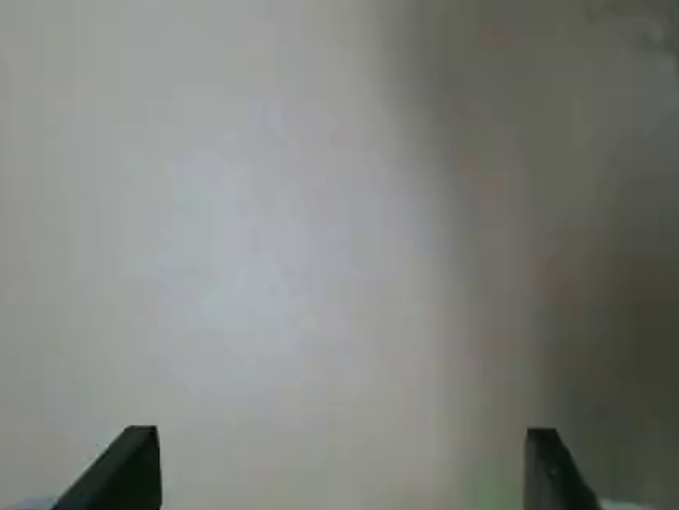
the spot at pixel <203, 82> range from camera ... 58.1 centimeters
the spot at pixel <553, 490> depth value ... 11.1 centimeters
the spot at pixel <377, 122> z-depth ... 59.0 centimeters
